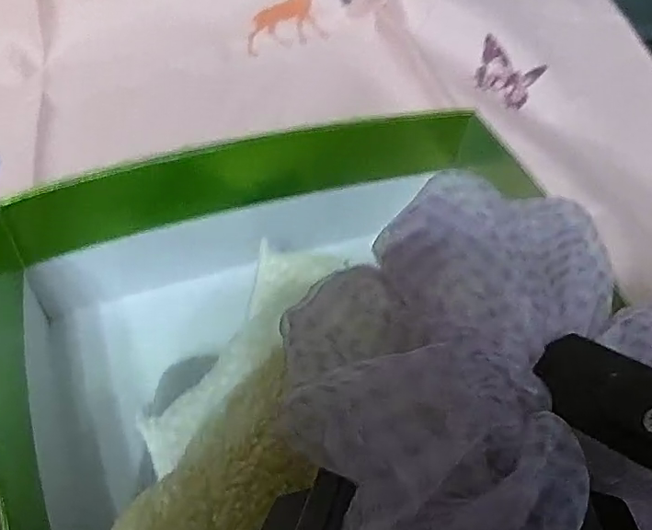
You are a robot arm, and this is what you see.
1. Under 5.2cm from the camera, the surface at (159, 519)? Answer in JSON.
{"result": false}
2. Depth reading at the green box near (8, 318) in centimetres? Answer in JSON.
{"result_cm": 16.9}
